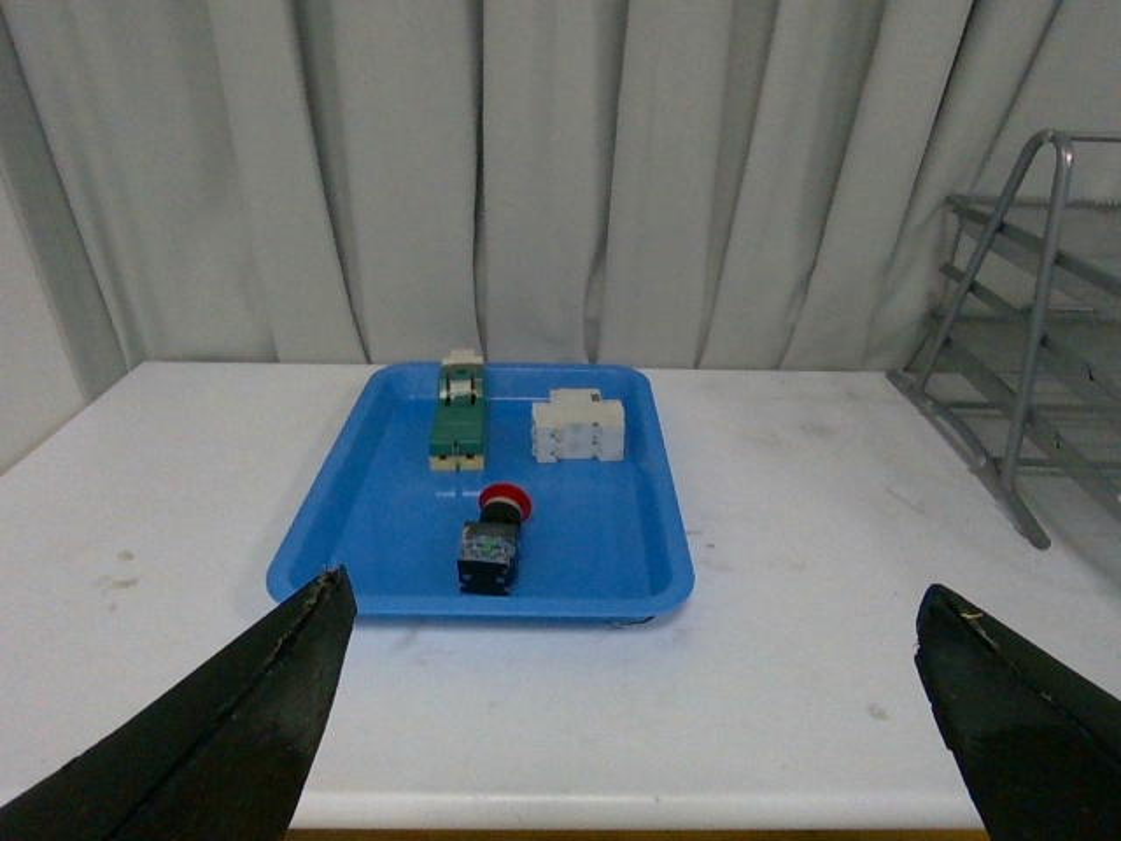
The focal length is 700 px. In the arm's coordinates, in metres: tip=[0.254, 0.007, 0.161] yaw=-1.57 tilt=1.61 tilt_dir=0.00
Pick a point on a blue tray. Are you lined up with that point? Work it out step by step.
Blue tray: at (613, 561)
Spot straight below the gripper: below the image
Offset right in the image ≈ 0.036 m
Offset up in the image ≈ 0.316 m
Image right, in the arm's axes = (cos(yaw), sin(yaw)) = (cos(-1.57), sin(-1.57)) = (0.001, -1.000)
Image up, in the arm's axes = (-sin(yaw), cos(yaw)) = (1.000, 0.001)
Move = offset right * image right + offset up * image up = 0.036 * (0.001, -1.000) + 0.316 * (1.000, 0.001) = (0.316, -0.036) m
New position = tip + move = (0.254, 0.007) + (0.316, -0.036) = (0.570, -0.029) m
Length of the move = sqrt(0.316^2 + (-0.036)^2) = 0.318 m
Lined up (within 0.02 m)? 0.318 >= 0.02, so no
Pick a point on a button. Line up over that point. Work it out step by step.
Button: at (493, 542)
Spot straight below the gripper: below the image
Offset right in the image ≈ -0.047 m
Offset up in the image ≈ 0.294 m
Image right, in the arm's axes = (cos(yaw), sin(yaw)) = (cos(-1.57), sin(-1.57)) = (0.001, -1.000)
Image up, in the arm's axes = (-sin(yaw), cos(yaw)) = (1.000, 0.001)
Move = offset right * image right + offset up * image up = -0.047 * (0.001, -1.000) + 0.294 * (1.000, 0.001) = (0.294, 0.047) m
New position = tip + move = (0.254, 0.007) + (0.294, 0.047) = (0.548, 0.054) m
Length of the move = sqrt(0.294^2 + 0.047^2) = 0.298 m
Lined up already (within 0.02 m)? 0.298 >= 0.02, so no
